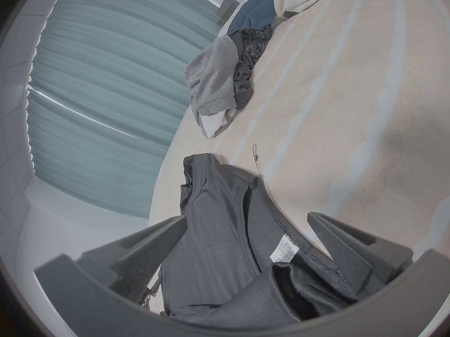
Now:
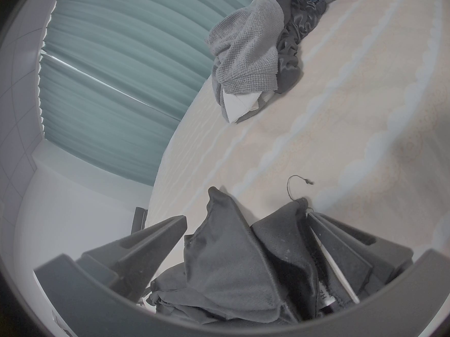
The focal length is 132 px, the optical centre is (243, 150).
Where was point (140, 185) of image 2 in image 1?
[135, 218]
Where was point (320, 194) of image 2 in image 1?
[266, 164]
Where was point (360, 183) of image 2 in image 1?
[287, 149]
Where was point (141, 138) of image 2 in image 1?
[131, 170]
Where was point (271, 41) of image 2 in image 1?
[229, 72]
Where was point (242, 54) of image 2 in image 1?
[208, 86]
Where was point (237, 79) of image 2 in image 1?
[207, 104]
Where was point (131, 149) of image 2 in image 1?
[123, 183]
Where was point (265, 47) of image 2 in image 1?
[225, 78]
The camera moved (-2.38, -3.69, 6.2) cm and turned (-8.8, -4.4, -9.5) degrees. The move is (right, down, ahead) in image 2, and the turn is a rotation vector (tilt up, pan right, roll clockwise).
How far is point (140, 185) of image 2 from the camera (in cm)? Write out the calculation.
Same point in image 1: (135, 218)
Lens distortion: too large to triangulate
Estimated depth ≈ 204.7 cm
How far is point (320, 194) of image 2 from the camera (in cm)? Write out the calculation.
Same point in image 1: (266, 164)
Lens distortion: too large to triangulate
Estimated depth ≈ 9.6 cm
